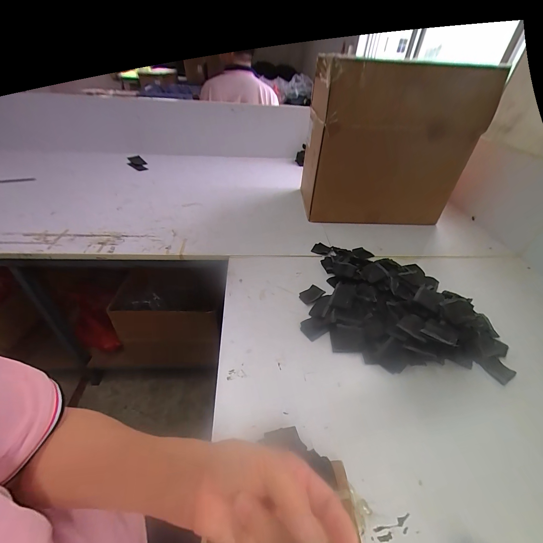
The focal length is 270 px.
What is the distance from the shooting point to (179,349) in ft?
3.699

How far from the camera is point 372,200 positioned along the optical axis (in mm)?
917

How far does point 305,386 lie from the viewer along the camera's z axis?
1.520ft

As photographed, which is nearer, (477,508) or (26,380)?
(26,380)

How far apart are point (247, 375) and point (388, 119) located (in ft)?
2.495

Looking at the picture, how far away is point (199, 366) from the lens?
118.8 centimetres

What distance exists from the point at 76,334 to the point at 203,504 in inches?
47.00

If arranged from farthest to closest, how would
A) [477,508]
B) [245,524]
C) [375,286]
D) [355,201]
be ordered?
[355,201]
[375,286]
[477,508]
[245,524]

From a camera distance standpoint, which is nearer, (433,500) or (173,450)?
(173,450)

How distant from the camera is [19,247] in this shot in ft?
2.438

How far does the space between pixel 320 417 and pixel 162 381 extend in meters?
1.015

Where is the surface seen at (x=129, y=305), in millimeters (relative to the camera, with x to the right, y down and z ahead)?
(-530, 127, 992)

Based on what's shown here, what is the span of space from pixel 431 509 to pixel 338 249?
58.4 centimetres

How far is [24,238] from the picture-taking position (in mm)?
771

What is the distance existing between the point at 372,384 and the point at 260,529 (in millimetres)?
352

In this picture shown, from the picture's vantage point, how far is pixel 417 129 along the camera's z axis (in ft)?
2.466

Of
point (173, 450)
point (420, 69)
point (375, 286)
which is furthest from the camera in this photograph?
point (420, 69)

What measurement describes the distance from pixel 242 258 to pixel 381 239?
0.472 metres

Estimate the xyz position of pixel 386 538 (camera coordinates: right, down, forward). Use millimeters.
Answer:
(140, 323, 322)

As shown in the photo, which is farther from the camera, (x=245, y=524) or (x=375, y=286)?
(x=375, y=286)

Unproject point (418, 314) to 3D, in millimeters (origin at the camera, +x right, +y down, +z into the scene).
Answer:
(286, 83, 516)

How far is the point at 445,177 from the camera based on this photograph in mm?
845

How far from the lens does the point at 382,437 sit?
1.326 feet
